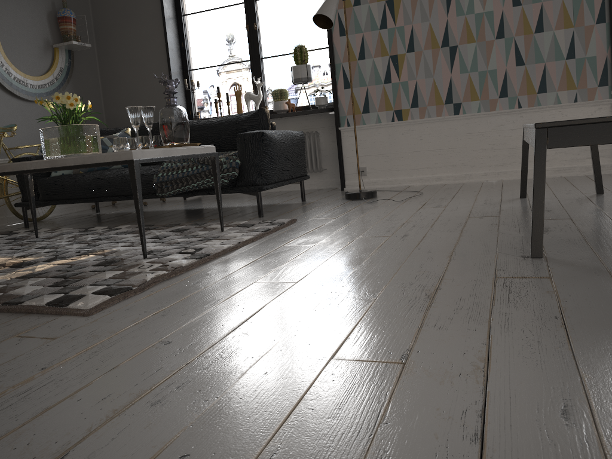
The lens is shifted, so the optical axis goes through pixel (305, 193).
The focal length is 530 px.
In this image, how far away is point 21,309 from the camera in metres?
1.73

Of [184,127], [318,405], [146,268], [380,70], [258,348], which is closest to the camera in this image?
[318,405]

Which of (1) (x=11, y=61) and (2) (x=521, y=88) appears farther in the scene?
(1) (x=11, y=61)

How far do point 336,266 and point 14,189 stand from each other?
3.78m

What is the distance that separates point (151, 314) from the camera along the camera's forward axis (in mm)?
1569

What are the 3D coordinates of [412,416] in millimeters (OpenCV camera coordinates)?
(173, 364, 861)

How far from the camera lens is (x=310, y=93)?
123 ft

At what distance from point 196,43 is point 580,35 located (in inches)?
1531

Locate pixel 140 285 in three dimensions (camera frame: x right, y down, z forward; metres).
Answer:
(-0.59, 0.32, 1.87)

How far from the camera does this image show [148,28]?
18.6 ft

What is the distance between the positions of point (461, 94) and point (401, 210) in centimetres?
180

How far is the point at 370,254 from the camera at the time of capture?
2111mm

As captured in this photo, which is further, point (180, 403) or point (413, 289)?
point (413, 289)

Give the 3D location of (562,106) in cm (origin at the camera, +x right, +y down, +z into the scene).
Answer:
(210, -71, 433)

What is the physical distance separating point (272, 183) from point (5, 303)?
7.03ft

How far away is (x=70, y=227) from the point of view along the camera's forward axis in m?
4.10

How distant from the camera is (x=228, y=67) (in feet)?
130

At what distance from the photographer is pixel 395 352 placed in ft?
3.69

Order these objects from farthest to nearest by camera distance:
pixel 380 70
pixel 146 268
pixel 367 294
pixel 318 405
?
pixel 380 70, pixel 146 268, pixel 367 294, pixel 318 405

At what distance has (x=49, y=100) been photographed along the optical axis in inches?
118

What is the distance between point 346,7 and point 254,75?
3.96 feet

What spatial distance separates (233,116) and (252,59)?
4.68 feet
